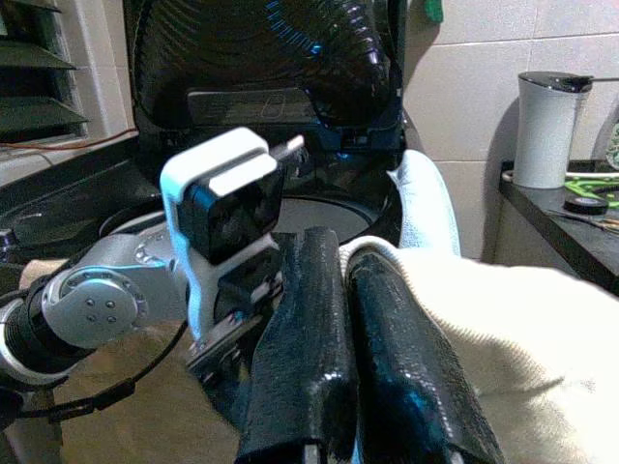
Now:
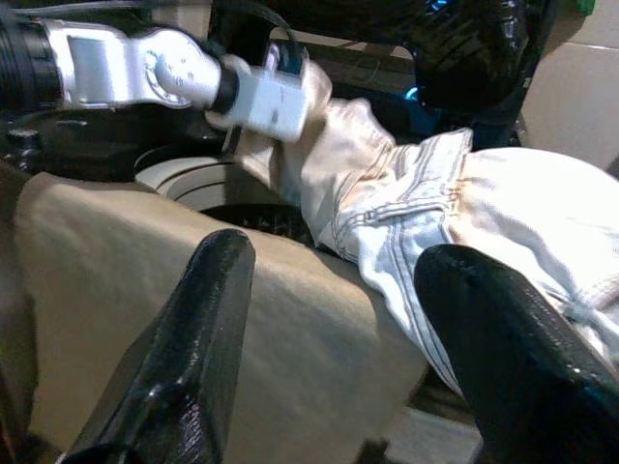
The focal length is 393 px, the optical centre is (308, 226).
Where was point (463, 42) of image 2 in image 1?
[341, 73]
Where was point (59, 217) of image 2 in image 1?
hidden
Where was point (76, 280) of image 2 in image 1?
hidden
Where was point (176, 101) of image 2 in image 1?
moved
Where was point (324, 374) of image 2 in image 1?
hidden
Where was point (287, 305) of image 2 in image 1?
hidden
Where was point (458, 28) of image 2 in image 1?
[335, 63]
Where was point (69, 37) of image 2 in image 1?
moved
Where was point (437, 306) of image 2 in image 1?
on the gripper
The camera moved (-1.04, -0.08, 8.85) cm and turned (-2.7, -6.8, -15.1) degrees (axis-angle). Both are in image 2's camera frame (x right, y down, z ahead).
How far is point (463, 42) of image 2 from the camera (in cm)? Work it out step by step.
Same point in image 1: (341, 73)
Lens distortion: small
Corrected for the turn = (341, 73) rotated by (2.7, 6.8, 15.1) degrees = (433, 68)
Parallax in x = 433 - 463 = -30 px
Pixels from centre = 433 - 308 = 125 px
Depth = (focal length * move right - pixels from centre * move ahead) / parallax = (393 * (-1.04) - 125 * 8.85) / (-30) = (-408.72 - 1106.25) / (-30) = -1514.97 / (-30) = 50.5 cm
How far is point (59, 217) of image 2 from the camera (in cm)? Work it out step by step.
Same point in image 1: hidden, so can't triangulate
Depth ≈ 35.6 cm
